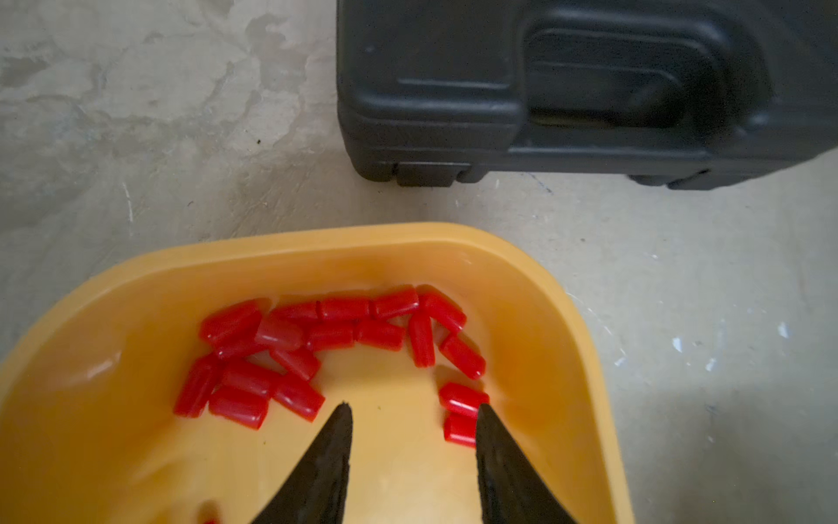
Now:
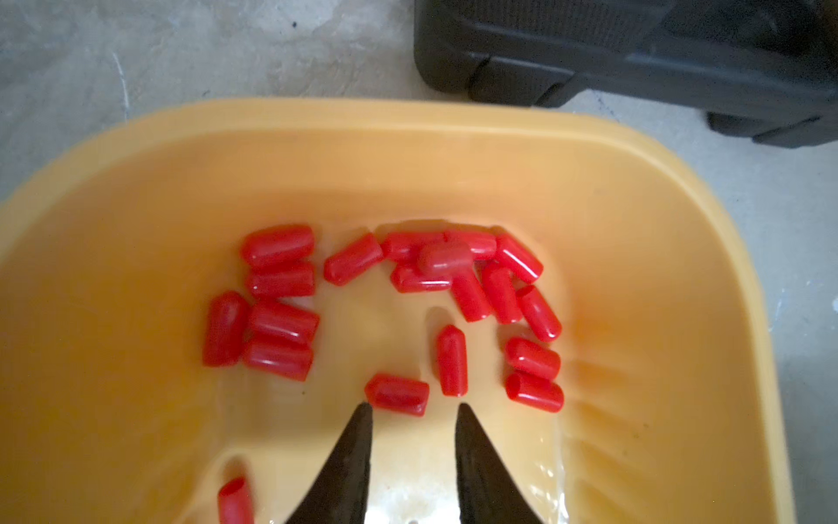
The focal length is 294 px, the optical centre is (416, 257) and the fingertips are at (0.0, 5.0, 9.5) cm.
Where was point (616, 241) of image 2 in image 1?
[504, 302]
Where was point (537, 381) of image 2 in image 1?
[468, 421]
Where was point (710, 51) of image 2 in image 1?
[582, 137]
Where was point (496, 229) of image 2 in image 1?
[422, 287]
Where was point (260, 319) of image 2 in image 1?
[223, 380]
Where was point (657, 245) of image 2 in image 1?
[527, 309]
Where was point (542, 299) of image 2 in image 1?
[467, 344]
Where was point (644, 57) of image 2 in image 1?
[523, 148]
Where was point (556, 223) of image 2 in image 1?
[462, 285]
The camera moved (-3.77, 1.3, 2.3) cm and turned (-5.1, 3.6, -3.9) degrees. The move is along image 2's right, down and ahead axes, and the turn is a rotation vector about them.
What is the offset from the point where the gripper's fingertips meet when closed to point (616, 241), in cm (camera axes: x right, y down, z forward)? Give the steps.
Same point in image 1: (504, 302)
Lens distortion: small
Without the rotation = (504, 302) rotated by (5.1, -3.6, 3.9) degrees = (481, 280)
Parallax in x = 481 - 616 = -135 px
Pixels from centre = 481 - 416 = 65 px
Depth = (focal length · move right - pixels from centre · move ahead) / parallax = (294 · (-3.77) - 65 · 2.3) / (-135) = (-1108.38 - 149.5) / (-135) = -1257.88 / (-135) = 9.3 cm
Right of the camera = (x - centre x) · depth / focal length = (616 - 416) · 9.3 / 294 = 6.3 cm
Down from the camera = (y - centre y) · depth / focal length = (241 - 257) · 9.3 / 294 = -0.5 cm
From the fingertips = (right, down, depth) - fingertips = (6.3, -0.5, 9.3) - (0.0, 5.0, 9.5) = (6.3, -5.5, -0.2) cm
Would the fingertips close on that exact spot? no
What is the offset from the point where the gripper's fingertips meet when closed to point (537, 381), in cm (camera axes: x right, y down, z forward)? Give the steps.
Same point in image 1: (468, 421)
Lens distortion: small
Without the rotation = (468, 421) rotated by (5.1, -3.6, 3.9) degrees = (437, 389)
Parallax in x = 437 - 537 = -100 px
Pixels from centre = 437 - 416 = 21 px
Depth = (focal length · move right - pixels from centre · move ahead) / parallax = (294 · (-3.77) - 21 · 2.3) / (-100) = (-1108.38 - 48.3) / (-100) = -1156.68 / (-100) = 11.6 cm
Right of the camera ≈ 4.8 cm
Down from the camera ≈ 4.6 cm
From the fingertips = (right, down, depth) - fingertips = (4.8, 4.6, 11.6) - (0.0, 5.0, 9.5) = (4.8, -0.4, 2.1) cm
Would the fingertips close on that exact spot? no
